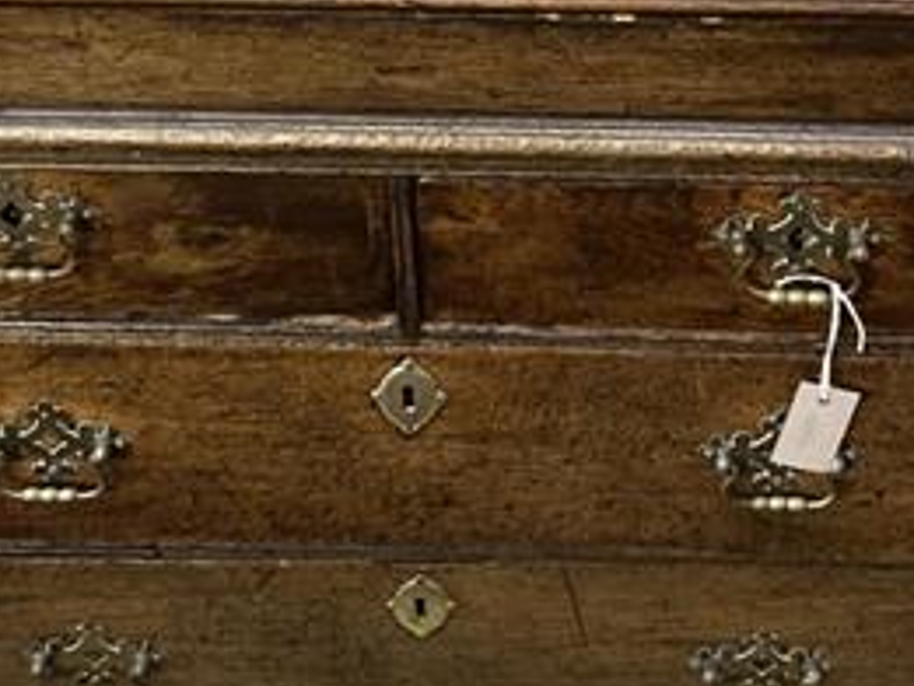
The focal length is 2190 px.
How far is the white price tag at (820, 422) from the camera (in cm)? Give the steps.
Opposite edges: (826, 384), (803, 475)
Actual size ≈ 6.3 cm
Size in pixels = √((826 − 803)² + (475 − 384)²) = 94 px
Depth = focal length × actual size / size in pixels = 2190 × 6.3 / 94 = 146.8 cm
